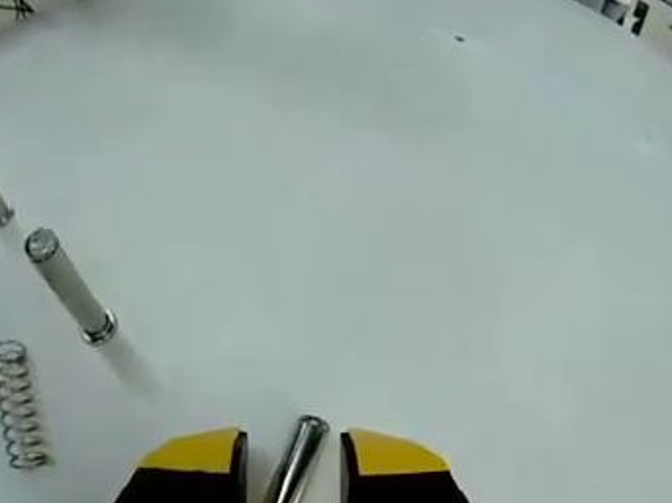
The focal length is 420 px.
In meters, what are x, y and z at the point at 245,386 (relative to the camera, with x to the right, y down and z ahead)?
(-0.032, 0.050, 0.144)

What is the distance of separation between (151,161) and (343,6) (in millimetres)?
313

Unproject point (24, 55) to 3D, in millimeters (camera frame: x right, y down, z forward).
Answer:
(-317, -210, 306)

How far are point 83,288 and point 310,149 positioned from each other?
14.7 centimetres

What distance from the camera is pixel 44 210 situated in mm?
183

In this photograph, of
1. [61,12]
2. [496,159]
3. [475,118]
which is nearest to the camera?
[496,159]

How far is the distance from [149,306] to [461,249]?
0.479 ft

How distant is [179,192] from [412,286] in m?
0.12

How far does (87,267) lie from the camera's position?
0.544 ft

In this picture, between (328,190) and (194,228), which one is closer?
(194,228)

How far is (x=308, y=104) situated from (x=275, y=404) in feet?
0.64

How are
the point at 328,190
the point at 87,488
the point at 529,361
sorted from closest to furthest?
the point at 87,488, the point at 529,361, the point at 328,190

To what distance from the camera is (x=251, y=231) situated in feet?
0.62

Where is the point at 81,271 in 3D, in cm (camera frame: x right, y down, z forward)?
(-11.6, 0.9, 16.4)

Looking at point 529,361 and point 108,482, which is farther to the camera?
point 529,361

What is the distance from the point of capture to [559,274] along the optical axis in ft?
0.64

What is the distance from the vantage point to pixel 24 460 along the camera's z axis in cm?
10.8

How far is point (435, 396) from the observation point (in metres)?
0.15

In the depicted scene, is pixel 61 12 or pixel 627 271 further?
pixel 61 12

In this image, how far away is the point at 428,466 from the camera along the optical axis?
0.288 feet

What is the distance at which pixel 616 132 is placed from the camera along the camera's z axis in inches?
12.34

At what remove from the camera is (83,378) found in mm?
134

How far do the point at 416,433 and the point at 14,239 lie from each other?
0.21 meters
